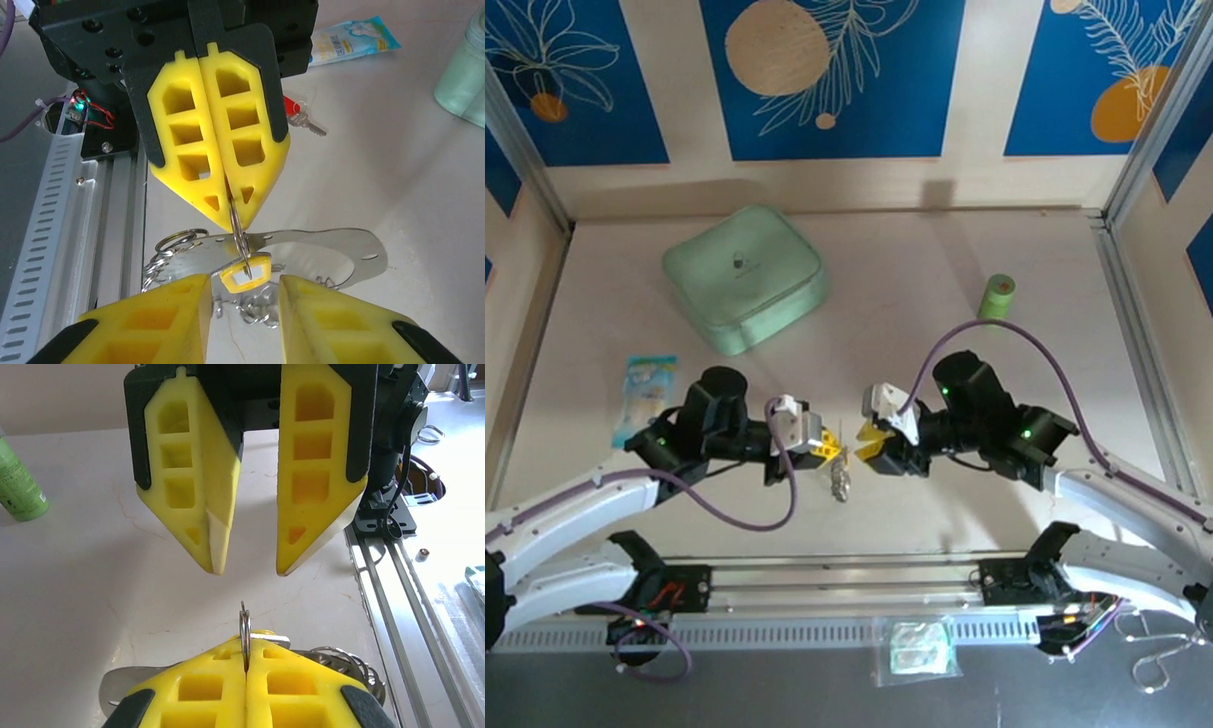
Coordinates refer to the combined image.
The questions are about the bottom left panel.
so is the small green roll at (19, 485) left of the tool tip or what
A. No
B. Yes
B.
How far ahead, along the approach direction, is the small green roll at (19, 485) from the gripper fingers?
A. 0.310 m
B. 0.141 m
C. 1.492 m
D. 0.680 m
A.
